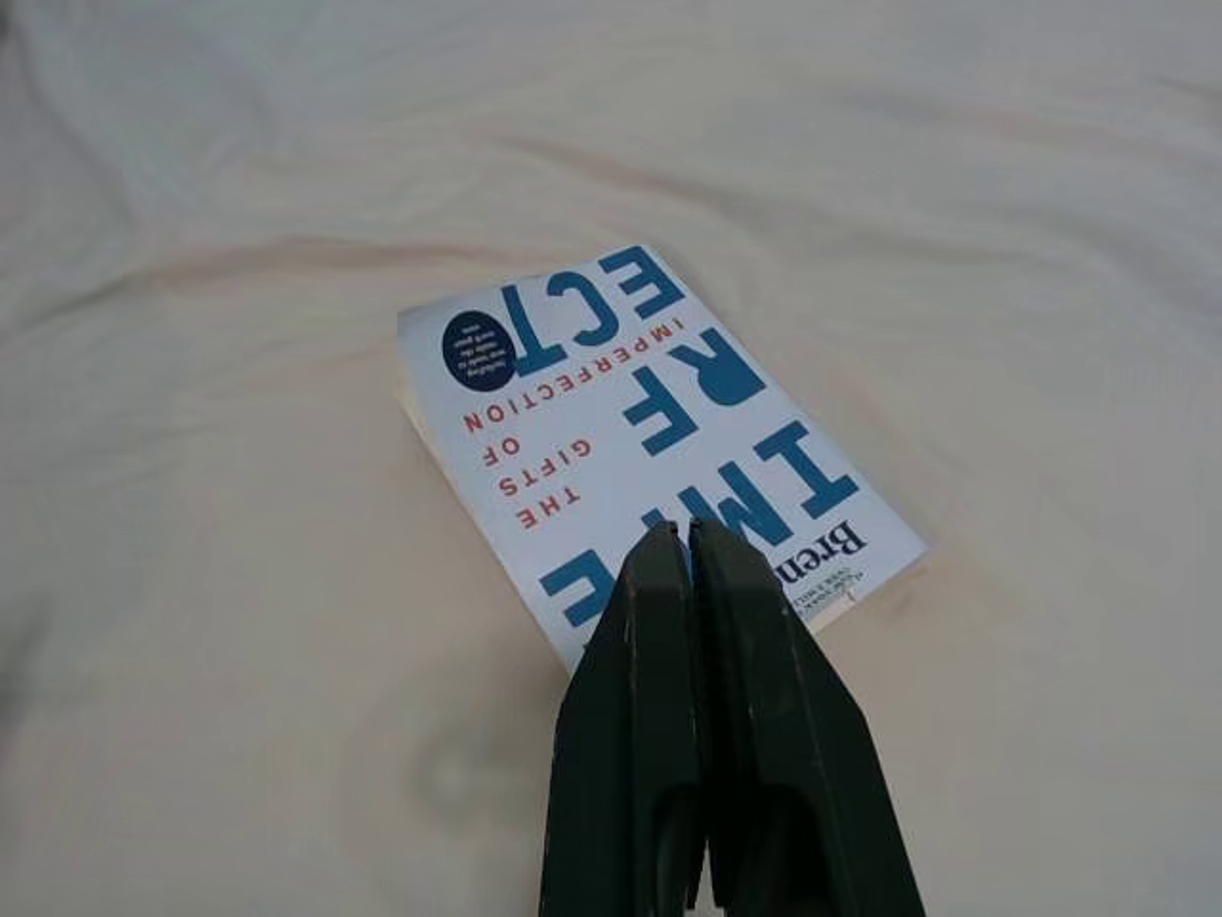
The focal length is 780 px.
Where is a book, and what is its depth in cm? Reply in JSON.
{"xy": [587, 405], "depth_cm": 32.8}
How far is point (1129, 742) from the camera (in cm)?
26.3
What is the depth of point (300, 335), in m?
0.41
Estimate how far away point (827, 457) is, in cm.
31.4
